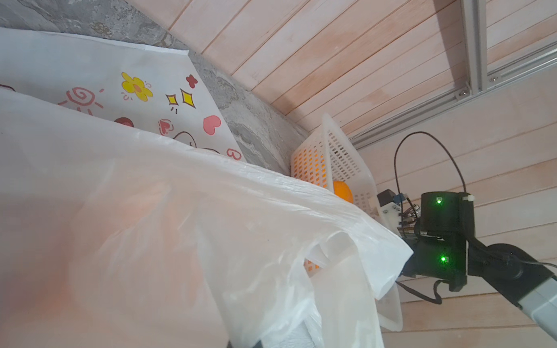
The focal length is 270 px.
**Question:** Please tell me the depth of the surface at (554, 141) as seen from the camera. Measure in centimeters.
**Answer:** roughly 65.8 cm

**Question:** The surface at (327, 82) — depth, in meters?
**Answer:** roughly 0.640 m

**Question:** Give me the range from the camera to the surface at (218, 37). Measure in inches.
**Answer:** roughly 18.8 in

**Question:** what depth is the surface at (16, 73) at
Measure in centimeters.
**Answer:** roughly 21.3 cm

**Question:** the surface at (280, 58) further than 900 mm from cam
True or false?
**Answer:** false

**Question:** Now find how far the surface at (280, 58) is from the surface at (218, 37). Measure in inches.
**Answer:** roughly 5.2 in

